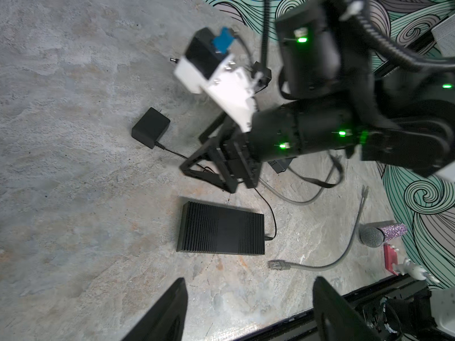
Does the right side of the frame lie nearer to the power adapter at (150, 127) than the left side does?
No
To slide the power adapter away from the centre of the photo, which side of it should you push on, right or left?
Right
